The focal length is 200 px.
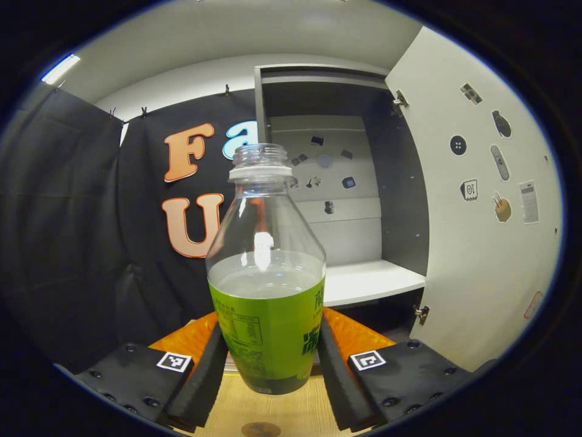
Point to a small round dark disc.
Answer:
(260, 430)

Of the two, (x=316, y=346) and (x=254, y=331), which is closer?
(x=254, y=331)

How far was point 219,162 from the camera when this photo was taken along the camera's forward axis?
0.784 metres

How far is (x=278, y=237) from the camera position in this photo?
8.7 centimetres

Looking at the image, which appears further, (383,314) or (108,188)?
(108,188)

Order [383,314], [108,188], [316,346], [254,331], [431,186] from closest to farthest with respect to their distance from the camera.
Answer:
[254,331]
[316,346]
[431,186]
[383,314]
[108,188]

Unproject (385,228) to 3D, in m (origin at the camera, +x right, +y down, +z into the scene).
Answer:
(0.320, 0.037, 0.601)

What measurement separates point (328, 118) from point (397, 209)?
18.33 inches

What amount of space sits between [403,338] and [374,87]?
2.483 feet

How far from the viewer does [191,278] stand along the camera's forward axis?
2.554ft

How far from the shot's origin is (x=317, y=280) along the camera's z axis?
8.8 cm

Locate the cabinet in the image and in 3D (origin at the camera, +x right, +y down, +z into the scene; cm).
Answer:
(345,194), at (18.8, -9.2, 64.0)

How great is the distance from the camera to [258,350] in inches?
2.99

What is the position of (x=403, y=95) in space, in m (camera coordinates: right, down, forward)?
(0.292, -0.343, 0.324)

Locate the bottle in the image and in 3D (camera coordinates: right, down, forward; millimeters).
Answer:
[265, 285], at (-10, 32, 76)

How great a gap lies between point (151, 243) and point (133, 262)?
157 millimetres

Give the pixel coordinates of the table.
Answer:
(278, 413)

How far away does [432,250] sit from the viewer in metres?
0.335

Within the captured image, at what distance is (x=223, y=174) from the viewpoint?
779 mm

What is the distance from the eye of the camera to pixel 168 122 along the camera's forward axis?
788 millimetres

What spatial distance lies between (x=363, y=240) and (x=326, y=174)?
0.935ft
